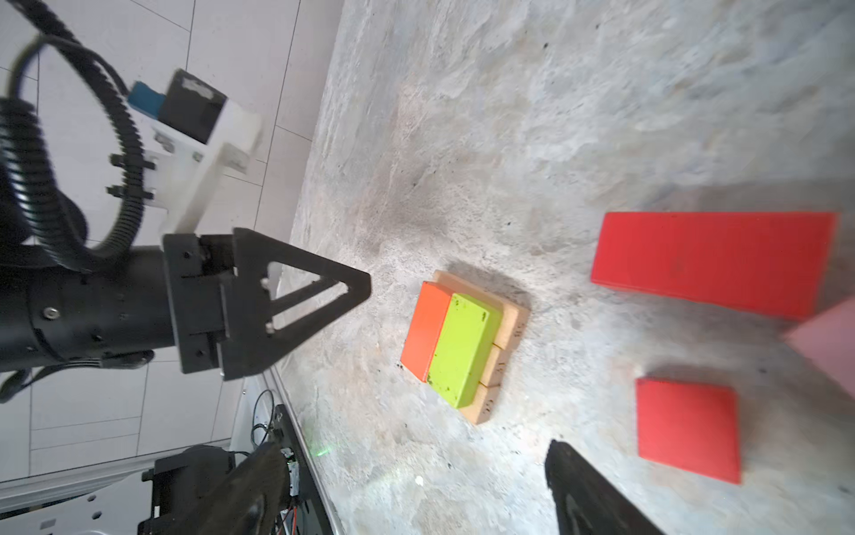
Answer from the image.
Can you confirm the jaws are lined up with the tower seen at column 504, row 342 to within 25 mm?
no
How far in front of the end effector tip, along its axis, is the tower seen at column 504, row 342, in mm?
81
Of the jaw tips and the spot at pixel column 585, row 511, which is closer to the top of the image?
the jaw tips
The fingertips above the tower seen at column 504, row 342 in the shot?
no
